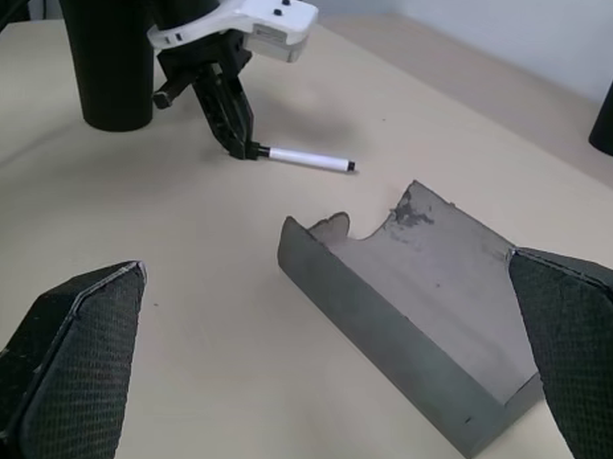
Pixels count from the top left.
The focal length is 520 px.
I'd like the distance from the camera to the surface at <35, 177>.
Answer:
Roughly 35.8 cm.
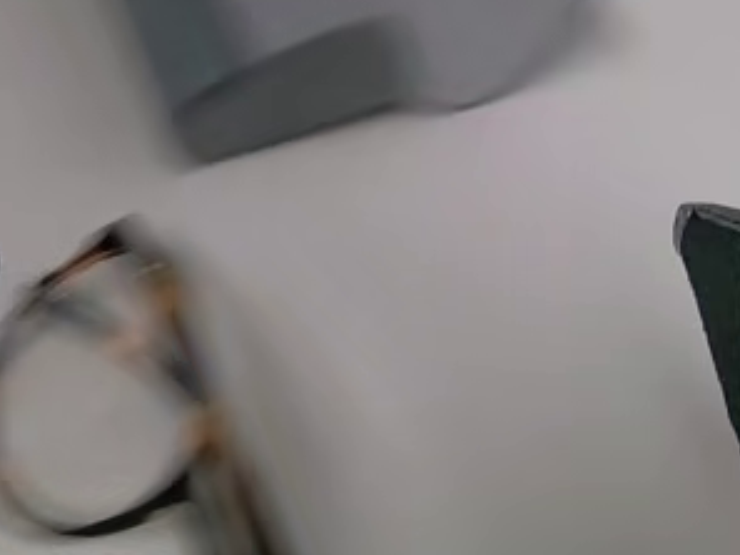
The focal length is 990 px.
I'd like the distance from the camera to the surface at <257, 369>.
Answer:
Roughly 19.3 cm.
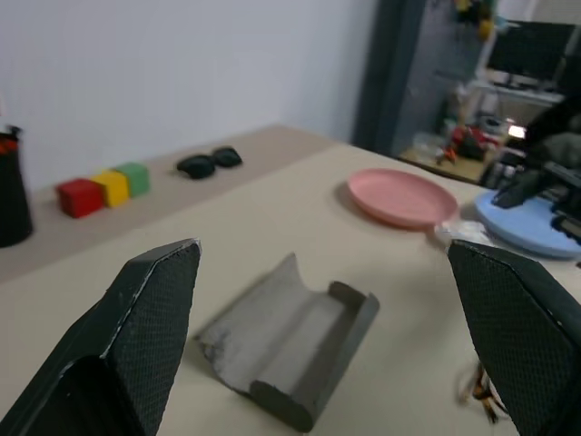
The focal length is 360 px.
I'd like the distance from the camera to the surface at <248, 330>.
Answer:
Roughly 33.1 cm.
